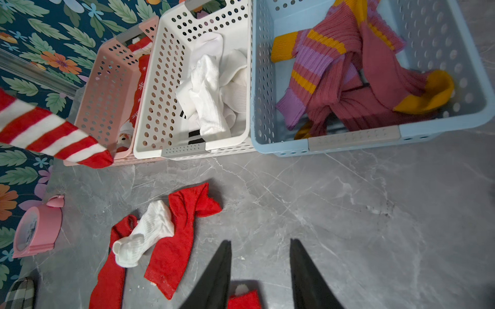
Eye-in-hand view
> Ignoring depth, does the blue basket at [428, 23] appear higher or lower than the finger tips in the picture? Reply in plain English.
The blue basket at [428, 23] is higher in the picture.
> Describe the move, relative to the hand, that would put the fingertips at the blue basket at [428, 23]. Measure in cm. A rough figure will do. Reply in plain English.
Travel 20 cm to the right, 12 cm up and 18 cm forward.
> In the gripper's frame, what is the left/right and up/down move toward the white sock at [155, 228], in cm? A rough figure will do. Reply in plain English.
The in-plane displacement from the gripper axis to the white sock at [155, 228] amounts to 18 cm to the left and 16 cm down.
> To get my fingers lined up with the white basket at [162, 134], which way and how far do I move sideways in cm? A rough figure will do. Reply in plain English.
About 18 cm to the left, I think.
